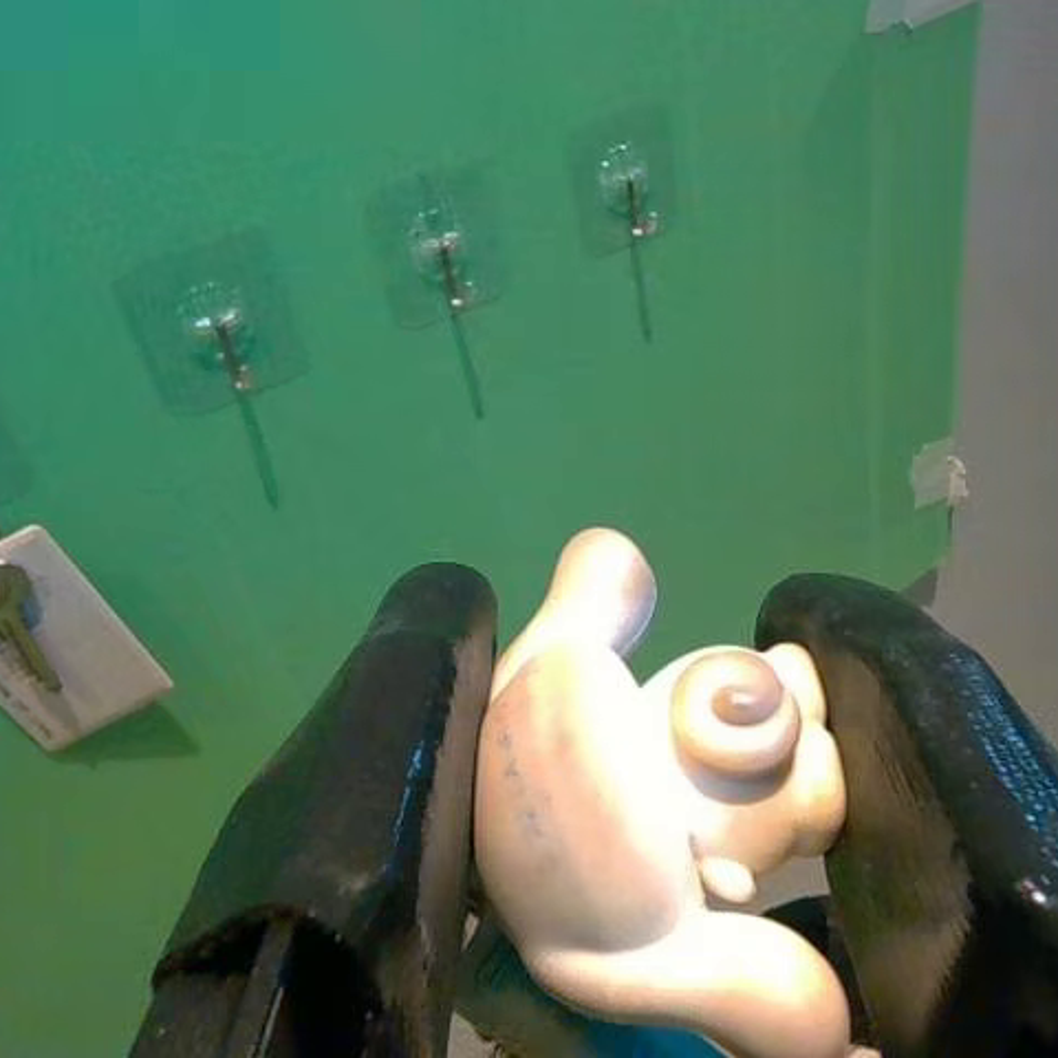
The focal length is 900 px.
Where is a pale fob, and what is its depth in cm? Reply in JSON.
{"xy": [618, 810], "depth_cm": 7.1}
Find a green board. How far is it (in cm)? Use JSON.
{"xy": [49, 144], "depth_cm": 26.4}
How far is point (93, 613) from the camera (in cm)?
30.3
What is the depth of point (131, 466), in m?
0.30
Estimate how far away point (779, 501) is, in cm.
50.4
